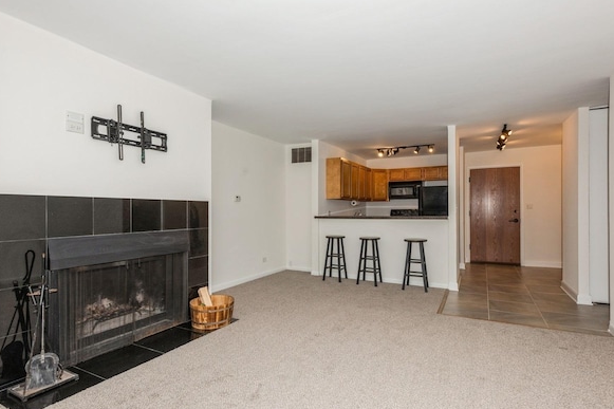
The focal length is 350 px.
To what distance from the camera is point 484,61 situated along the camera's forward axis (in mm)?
2992

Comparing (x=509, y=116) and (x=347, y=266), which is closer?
(x=509, y=116)

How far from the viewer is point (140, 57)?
292 centimetres

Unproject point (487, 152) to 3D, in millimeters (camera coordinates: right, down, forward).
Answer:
(3884, -1111, 7486)

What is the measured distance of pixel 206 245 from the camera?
3.87 meters

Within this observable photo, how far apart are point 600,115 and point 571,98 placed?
721mm

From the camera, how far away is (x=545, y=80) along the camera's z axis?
11.3 ft

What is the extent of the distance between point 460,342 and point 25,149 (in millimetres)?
3734

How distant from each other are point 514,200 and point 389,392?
253 inches

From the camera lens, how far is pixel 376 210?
28.4ft

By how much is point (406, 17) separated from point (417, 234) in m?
3.79

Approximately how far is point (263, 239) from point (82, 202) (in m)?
3.62

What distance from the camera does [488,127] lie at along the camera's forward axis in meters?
5.39

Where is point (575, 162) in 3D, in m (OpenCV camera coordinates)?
(3.47, -0.55, 4.51)

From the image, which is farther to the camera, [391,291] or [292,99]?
[391,291]

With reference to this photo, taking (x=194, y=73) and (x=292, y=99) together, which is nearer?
(x=194, y=73)

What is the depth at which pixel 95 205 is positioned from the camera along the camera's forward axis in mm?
2769

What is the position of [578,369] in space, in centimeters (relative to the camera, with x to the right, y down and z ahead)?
(201, 122, 257)

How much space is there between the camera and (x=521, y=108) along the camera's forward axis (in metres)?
4.35

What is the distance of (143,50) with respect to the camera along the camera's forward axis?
278 centimetres

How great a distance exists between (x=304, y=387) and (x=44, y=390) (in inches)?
66.4

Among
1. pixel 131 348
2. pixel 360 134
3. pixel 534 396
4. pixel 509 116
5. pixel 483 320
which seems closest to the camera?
pixel 534 396

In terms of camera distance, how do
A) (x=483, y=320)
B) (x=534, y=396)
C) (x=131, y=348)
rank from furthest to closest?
(x=483, y=320), (x=131, y=348), (x=534, y=396)
